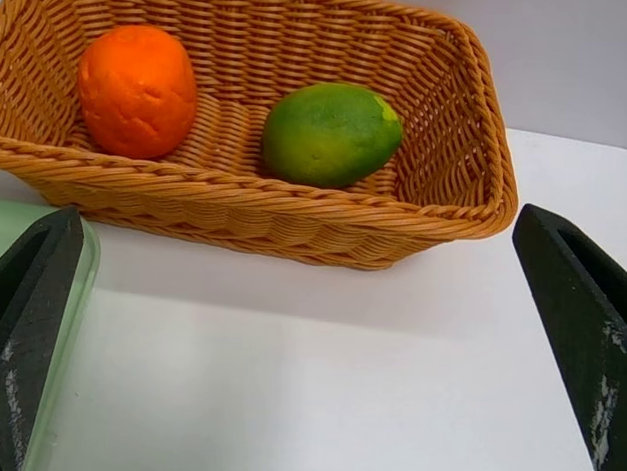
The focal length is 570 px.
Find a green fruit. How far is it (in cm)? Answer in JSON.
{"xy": [329, 133], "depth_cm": 33.1}
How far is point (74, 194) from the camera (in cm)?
32.3
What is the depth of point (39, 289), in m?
0.10
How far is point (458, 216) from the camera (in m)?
0.28
